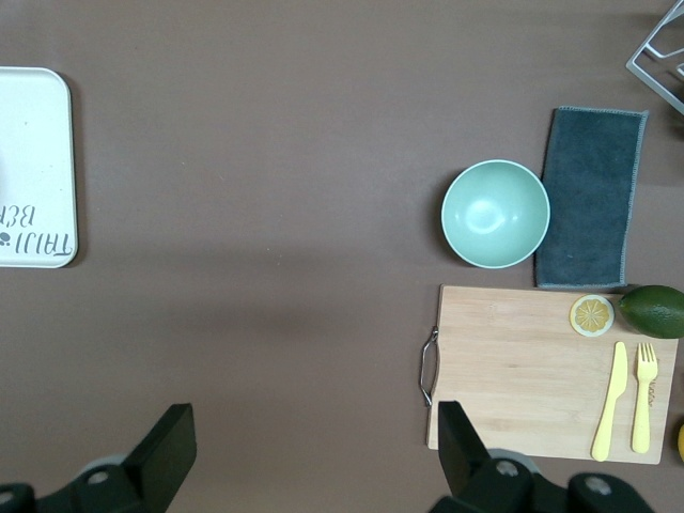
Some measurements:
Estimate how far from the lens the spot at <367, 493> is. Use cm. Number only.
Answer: 60.2
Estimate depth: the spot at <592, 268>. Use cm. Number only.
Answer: 56.0
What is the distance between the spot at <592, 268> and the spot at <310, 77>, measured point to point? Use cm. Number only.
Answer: 45.9
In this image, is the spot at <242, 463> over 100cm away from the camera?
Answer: No
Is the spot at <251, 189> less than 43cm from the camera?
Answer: No
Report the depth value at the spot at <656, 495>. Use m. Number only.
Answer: 0.591
